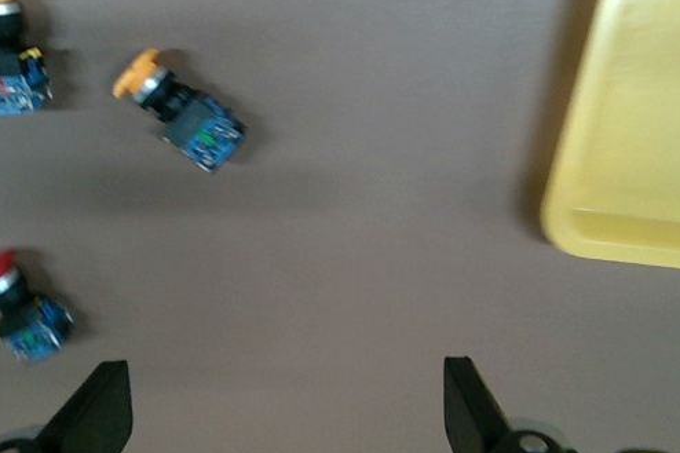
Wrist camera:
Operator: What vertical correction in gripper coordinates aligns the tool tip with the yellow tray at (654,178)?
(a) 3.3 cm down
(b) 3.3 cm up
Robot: (b) 3.3 cm up
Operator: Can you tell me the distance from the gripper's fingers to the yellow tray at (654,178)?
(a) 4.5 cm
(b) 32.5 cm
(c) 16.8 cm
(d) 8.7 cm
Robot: (b) 32.5 cm
